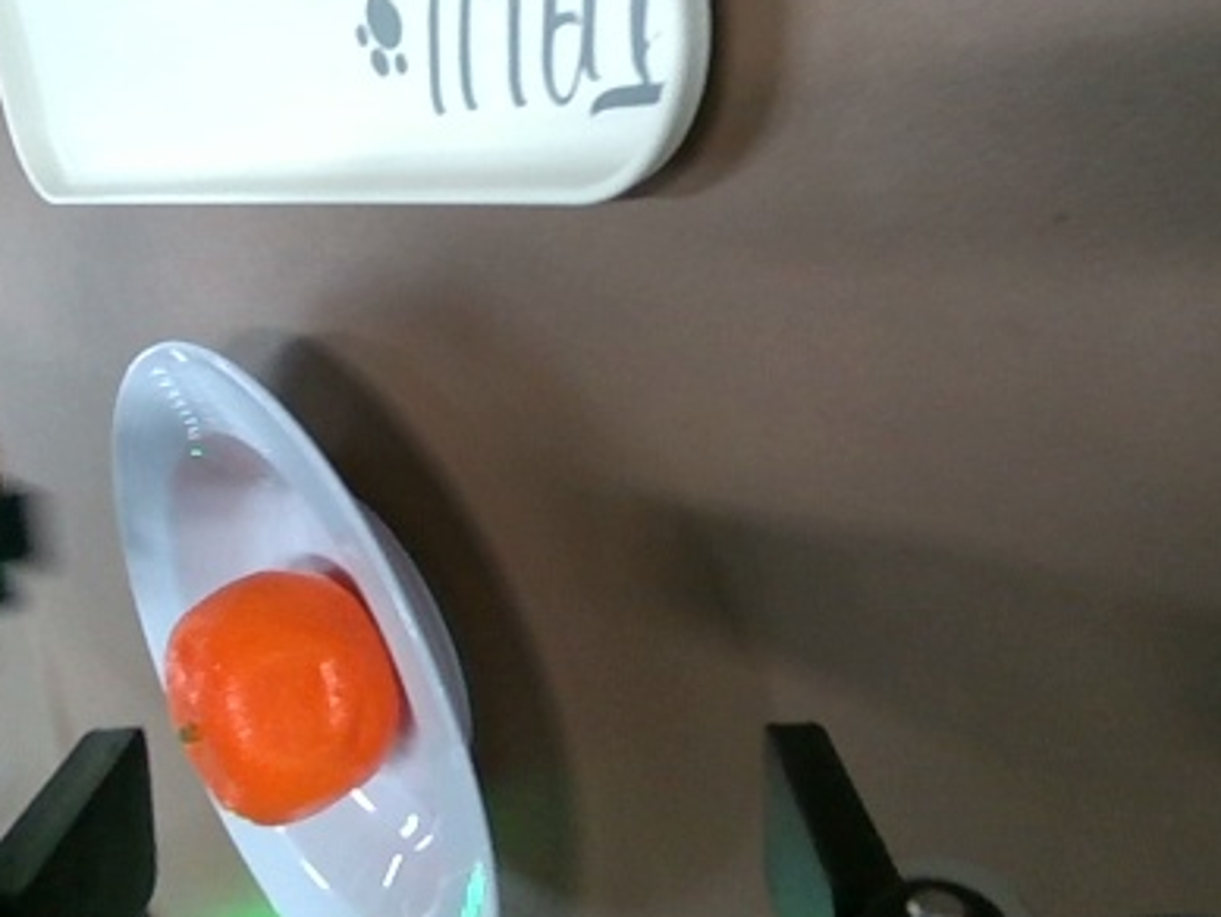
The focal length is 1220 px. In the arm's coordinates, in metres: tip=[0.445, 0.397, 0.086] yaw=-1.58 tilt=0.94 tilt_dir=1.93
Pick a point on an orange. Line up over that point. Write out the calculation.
Orange: at (280, 692)
Where the gripper would land: (863, 530)
Error right in the picture ≈ -0.151 m
Error up in the picture ≈ -0.111 m
Picture right, in the arm's axes = (cos(yaw), sin(yaw)) = (cos(-1.58), sin(-1.58)) = (-0.009, -1.000)
Picture up, in the arm's axes = (-sin(yaw), cos(yaw)) = (1.000, -0.009)
Move = error right * picture right + error up * picture up = -0.151 * (-0.009, -1.000) + (-0.111) * (1.000, -0.009) = (-0.110, 0.152) m
Goal = tip + move = (0.445, 0.397) + (-0.110, 0.152) = (0.335, 0.549) m
Length of the move = sqrt((-0.110)^2 + 0.152^2) = 0.188 m
Already lined up (within 0.02 m)? 0.188 >= 0.02, so no
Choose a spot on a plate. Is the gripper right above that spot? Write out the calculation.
Plate: at (233, 469)
Where the gripper would land: (863, 530)
Error right in the picture ≈ -0.219 m
Error up in the picture ≈ -0.079 m, after correcting for the viewing angle (in raw pixels, the point is above the landing spot)
Picture right, in the arm's axes = (cos(yaw), sin(yaw)) = (cos(-1.58), sin(-1.58)) = (-0.009, -1.000)
Picture up, in the arm's axes = (-sin(yaw), cos(yaw)) = (1.000, -0.009)
Move = error right * picture right + error up * picture up = -0.219 * (-0.009, -1.000) + (-0.079) * (1.000, -0.009) = (-0.077, 0.220) m
Goal = tip + move = (0.445, 0.397) + (-0.077, 0.220) = (0.368, 0.617) m
Length of the move = sqrt((-0.077)^2 + 0.220^2) = 0.233 m
Lined up (within 0.02 m)? 0.233 >= 0.02, so no
